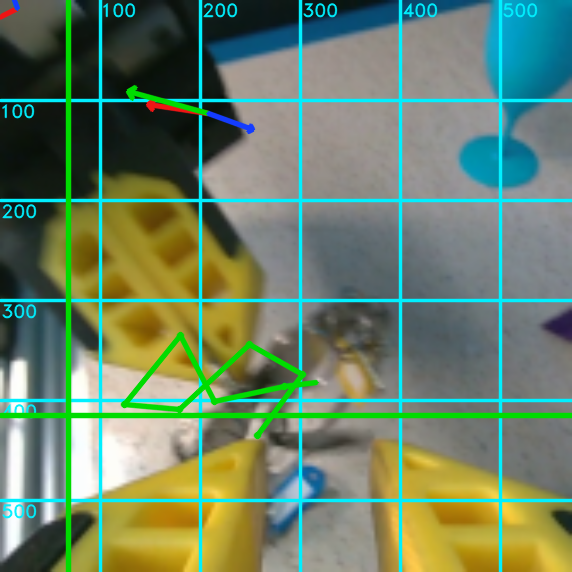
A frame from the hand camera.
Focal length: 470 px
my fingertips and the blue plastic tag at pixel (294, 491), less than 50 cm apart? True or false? True
